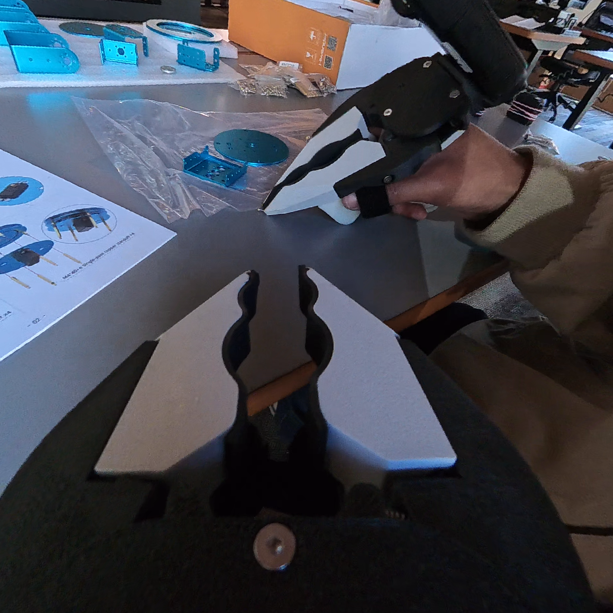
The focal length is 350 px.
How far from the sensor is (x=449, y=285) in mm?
275

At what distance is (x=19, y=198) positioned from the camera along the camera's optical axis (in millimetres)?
235

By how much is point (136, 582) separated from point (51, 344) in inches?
6.49

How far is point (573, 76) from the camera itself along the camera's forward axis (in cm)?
352.7

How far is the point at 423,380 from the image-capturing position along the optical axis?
85mm

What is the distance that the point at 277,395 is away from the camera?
0.189 m

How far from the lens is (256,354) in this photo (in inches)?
7.62

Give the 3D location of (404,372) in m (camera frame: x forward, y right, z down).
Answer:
(0.086, 0.023, 0.016)

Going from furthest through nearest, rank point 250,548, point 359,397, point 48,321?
1. point 48,321
2. point 359,397
3. point 250,548

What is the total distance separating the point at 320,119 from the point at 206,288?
349 millimetres

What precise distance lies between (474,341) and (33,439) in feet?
1.014

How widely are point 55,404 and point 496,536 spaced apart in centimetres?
17.2

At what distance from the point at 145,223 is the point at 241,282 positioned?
0.550 feet

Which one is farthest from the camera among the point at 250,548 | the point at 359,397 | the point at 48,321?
the point at 48,321

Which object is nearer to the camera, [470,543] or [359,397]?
[470,543]

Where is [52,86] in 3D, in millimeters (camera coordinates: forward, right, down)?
(371, -287, -248)

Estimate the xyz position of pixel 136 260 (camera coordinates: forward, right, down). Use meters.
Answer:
(0.220, -0.112, -0.030)

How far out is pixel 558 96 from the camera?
3.950 m

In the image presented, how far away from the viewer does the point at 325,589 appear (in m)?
0.046

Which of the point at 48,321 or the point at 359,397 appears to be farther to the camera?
the point at 48,321

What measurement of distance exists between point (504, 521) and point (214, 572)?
0.046m

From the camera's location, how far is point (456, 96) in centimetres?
22.6

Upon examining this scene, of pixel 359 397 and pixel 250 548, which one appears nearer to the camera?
pixel 250 548
